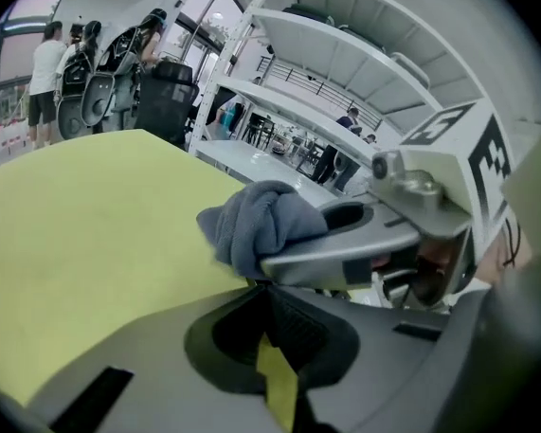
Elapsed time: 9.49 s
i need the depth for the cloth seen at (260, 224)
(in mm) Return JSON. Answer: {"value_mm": 81}
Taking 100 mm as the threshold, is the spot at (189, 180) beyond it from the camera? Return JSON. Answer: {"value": true}
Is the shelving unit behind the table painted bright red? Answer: No, it is white.
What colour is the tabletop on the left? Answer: Yellow-green.
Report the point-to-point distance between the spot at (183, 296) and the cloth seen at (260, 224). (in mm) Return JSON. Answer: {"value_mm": 91}
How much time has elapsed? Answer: 9.49 s
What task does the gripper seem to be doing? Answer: It seems to be handling a piece of folded or bunched-up cloth at a table.
